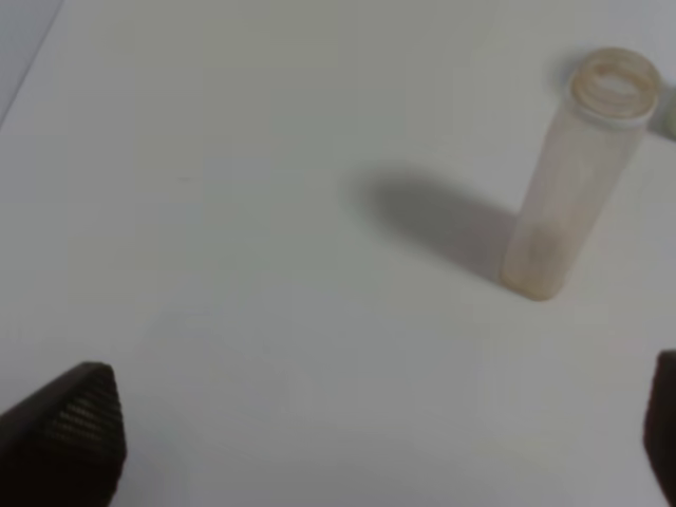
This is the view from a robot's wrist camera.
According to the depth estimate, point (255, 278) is 387 millimetres from the camera.
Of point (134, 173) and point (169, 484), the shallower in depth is point (169, 484).
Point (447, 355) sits 352 millimetres from the camera.
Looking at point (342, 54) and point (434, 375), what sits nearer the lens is point (434, 375).
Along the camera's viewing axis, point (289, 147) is 457 millimetres out.
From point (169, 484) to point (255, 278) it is 126 millimetres.
